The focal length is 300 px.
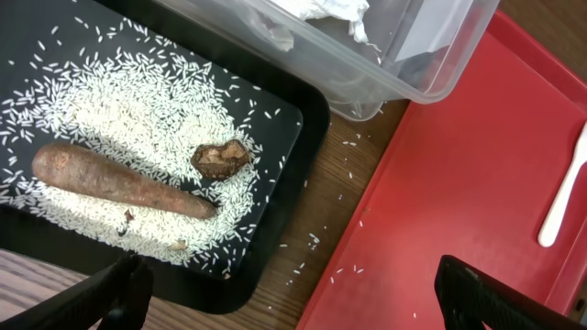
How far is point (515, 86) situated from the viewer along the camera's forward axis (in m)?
0.32

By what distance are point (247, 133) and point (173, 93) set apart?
0.215ft

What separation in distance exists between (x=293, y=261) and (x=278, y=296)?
3.5 cm

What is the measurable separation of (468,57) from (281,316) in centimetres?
25.6

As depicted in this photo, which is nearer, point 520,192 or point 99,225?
point 99,225

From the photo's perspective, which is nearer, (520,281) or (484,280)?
(484,280)

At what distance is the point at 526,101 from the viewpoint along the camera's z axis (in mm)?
322

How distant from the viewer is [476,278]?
0.246ft

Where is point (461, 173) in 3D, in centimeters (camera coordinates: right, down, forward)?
(17.5, 0.8, 30.9)

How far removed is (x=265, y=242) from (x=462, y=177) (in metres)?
0.22

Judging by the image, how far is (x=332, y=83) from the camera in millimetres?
243

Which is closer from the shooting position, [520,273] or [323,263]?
[323,263]

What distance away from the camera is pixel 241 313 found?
0.27m

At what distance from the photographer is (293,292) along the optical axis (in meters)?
0.28

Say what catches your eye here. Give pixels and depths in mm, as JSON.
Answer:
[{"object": "long brown sausage", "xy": [120, 184], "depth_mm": 210}]

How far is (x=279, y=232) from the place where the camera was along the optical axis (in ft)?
0.76

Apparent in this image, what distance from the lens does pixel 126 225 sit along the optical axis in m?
0.23

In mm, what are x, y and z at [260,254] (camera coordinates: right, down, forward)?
(-27, 72, 244)
